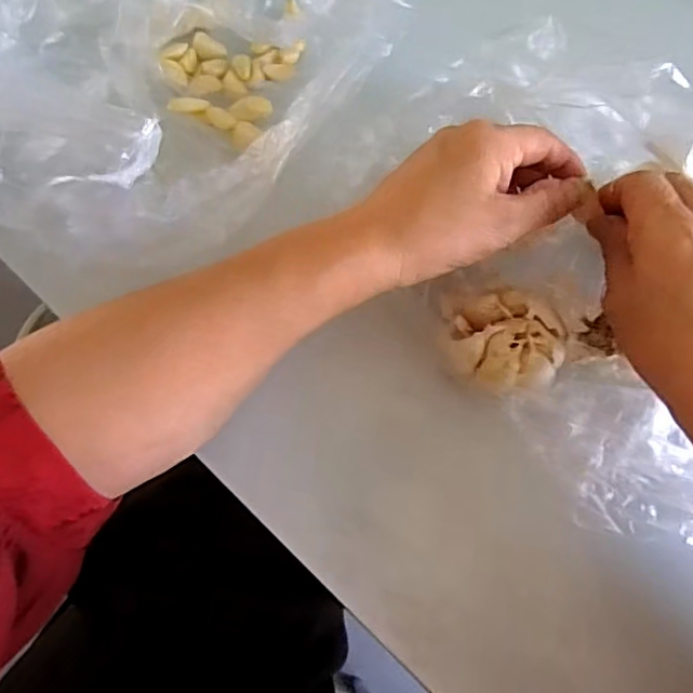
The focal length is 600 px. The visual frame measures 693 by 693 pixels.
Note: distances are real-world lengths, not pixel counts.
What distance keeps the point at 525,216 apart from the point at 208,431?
0.172 meters

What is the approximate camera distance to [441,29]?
0.627m

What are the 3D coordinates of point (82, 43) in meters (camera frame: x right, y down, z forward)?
(-0.167, -0.192, 0.355)

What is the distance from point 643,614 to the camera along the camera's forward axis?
282 mm

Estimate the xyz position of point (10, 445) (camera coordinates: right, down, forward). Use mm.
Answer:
(-133, 39, 239)

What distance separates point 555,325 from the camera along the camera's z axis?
0.966 ft

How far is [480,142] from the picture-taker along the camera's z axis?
25.8 centimetres

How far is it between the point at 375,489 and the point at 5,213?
23.1cm

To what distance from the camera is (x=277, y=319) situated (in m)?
0.255

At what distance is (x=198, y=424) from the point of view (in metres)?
0.266

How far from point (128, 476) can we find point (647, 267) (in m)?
0.235

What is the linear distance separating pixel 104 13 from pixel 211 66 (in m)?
0.077

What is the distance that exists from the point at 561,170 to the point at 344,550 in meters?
0.208

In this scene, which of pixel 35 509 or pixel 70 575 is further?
pixel 70 575

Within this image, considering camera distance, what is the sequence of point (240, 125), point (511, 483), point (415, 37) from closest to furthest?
point (511, 483)
point (240, 125)
point (415, 37)

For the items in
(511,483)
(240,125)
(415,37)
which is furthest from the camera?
(415,37)

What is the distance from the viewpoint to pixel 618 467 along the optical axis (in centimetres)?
29.2

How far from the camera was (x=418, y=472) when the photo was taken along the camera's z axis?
30.4 cm

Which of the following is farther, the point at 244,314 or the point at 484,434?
the point at 484,434

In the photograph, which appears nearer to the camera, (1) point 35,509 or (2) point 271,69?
(1) point 35,509

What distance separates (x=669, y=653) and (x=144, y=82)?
39.7cm

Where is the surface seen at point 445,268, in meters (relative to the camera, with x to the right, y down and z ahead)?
(0.043, -0.035, 0.265)

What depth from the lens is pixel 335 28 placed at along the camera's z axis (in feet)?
0.974
